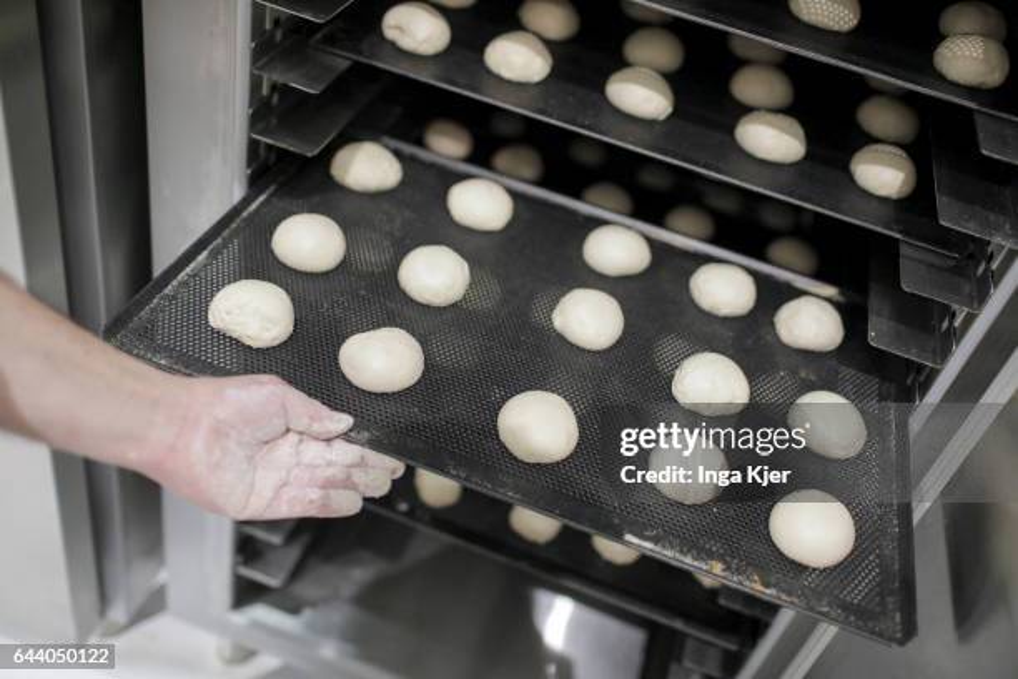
<question>For a two-finger grasp, how wide is the dough ball at pixel [381, 360]?
1. 11.6 cm
2. 6.1 cm</question>
<answer>2. 6.1 cm</answer>
<question>I'd like the real length of the baking tray at pixel [533, 356], please.
1. 154.6 cm
2. 94.5 cm
3. 57.8 cm</question>
<answer>3. 57.8 cm</answer>
